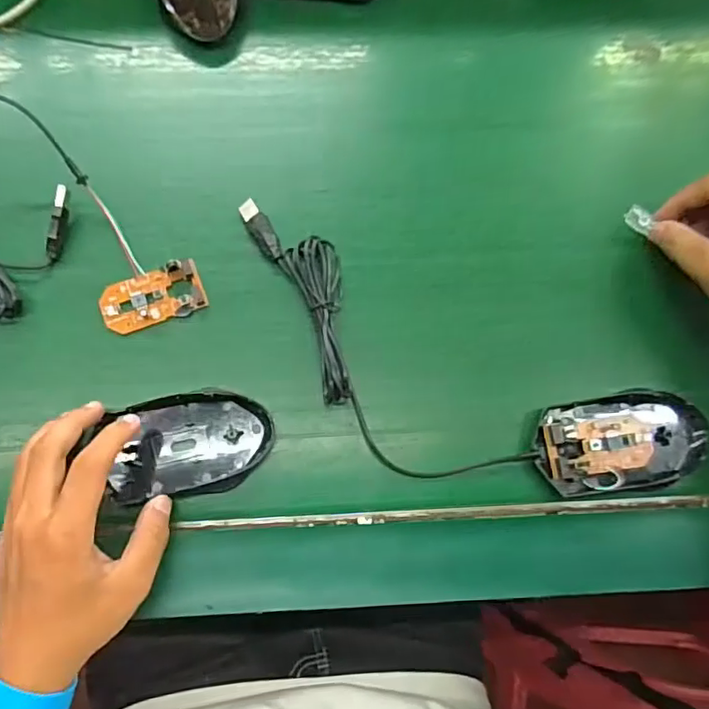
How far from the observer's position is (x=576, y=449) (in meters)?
0.39

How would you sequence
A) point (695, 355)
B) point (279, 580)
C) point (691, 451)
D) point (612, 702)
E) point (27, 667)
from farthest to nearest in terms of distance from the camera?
point (612, 702) → point (695, 355) → point (691, 451) → point (279, 580) → point (27, 667)

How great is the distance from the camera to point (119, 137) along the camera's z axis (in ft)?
1.36

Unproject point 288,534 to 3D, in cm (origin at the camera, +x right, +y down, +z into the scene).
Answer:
(-4.4, 11.7, 35.8)

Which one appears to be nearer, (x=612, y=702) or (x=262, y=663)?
(x=262, y=663)

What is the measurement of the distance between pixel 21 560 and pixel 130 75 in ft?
1.12

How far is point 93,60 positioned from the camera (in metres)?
0.43

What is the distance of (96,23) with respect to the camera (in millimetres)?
447

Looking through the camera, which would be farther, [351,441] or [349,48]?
[349,48]

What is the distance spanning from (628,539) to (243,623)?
31.5 centimetres

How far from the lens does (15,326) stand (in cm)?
36.8

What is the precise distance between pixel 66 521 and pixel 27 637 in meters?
0.06

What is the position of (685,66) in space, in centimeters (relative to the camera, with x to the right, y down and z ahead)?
(24.7, -21.4, 49.6)

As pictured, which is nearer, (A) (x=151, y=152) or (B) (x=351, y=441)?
(B) (x=351, y=441)

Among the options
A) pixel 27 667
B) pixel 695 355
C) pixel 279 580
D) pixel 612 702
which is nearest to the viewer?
pixel 27 667

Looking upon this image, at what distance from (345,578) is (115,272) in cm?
25.7

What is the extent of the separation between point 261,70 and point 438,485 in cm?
32.7

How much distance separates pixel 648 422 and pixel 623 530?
73 mm

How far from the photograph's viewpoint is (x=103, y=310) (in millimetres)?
379

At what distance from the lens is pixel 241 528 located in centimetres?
35.5

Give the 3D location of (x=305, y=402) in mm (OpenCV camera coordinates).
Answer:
(-34, 34, 380)

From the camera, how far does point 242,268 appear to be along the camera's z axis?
406 millimetres

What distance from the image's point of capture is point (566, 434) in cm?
39.3
